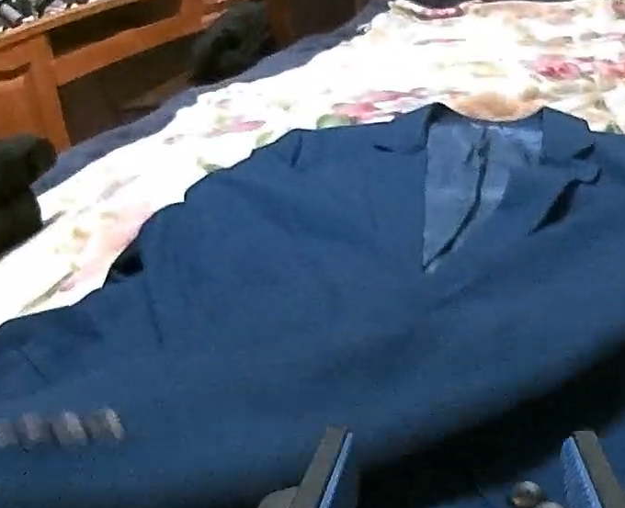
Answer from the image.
which one is more distant the surface at x=187, y=284 or the surface at x=580, y=287
Reply in plain English. Between the surface at x=187, y=284 and the surface at x=580, y=287, the object deeper in the scene is the surface at x=187, y=284.
Work out which of the surface at x=568, y=376 and the surface at x=42, y=234 is closer to the camera. Reply in plain English. Looking at the surface at x=568, y=376 and the surface at x=42, y=234, the camera sits closer to the surface at x=568, y=376.
Let me know the depth of the surface at x=118, y=464. Reply in plain English. From where the picture was taken, the surface at x=118, y=464 is about 170 millimetres away.
Who's closer to the camera, the surface at x=345, y=185 or the surface at x=407, y=46? Reply in plain English. The surface at x=345, y=185 and the surface at x=407, y=46 differ in depth, and the closer of them is the surface at x=345, y=185.
